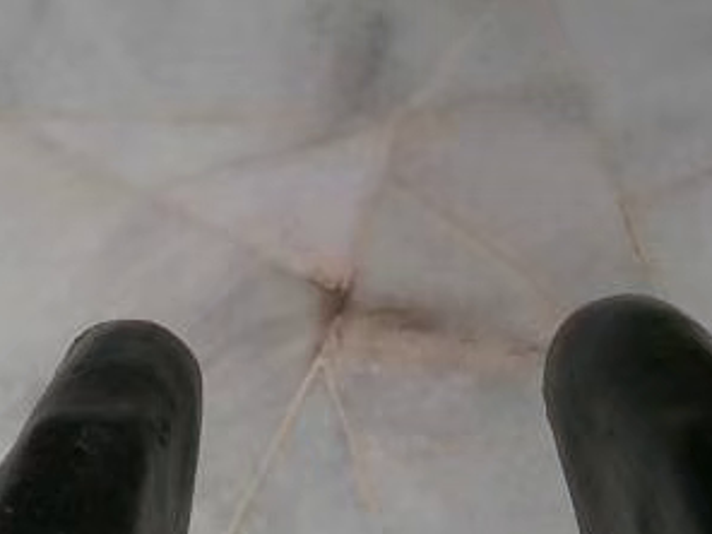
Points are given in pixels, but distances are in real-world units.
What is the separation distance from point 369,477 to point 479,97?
11.68 inches

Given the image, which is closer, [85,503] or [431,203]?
[85,503]

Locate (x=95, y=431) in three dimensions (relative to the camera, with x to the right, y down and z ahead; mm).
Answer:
(-20, 13, 73)

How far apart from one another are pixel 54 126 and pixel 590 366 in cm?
71.5

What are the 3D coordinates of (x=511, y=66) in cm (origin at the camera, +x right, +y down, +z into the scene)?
(11.6, -15.1, 76.0)

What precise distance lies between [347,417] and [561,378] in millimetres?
575

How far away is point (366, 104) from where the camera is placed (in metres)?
0.75

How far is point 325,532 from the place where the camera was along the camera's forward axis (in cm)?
64.9

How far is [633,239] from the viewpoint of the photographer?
71.0cm

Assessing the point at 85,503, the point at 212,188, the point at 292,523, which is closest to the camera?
the point at 85,503

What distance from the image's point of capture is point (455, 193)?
0.72 meters

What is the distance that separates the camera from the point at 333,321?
2.275 ft

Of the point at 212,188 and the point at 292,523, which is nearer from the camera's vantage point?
the point at 292,523

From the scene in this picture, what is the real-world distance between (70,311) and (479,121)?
333 mm

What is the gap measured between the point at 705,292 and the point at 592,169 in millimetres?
119

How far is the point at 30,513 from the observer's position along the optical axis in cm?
6.4

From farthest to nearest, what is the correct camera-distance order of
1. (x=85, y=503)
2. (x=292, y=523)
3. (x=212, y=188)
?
(x=212, y=188)
(x=292, y=523)
(x=85, y=503)

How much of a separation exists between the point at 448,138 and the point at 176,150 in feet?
0.67

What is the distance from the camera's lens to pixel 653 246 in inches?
27.88

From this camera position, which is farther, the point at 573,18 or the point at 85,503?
the point at 573,18

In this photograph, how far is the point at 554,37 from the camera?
0.77m

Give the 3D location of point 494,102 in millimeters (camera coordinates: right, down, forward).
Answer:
(102, -122, 748)

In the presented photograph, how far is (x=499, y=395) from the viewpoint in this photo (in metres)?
0.67
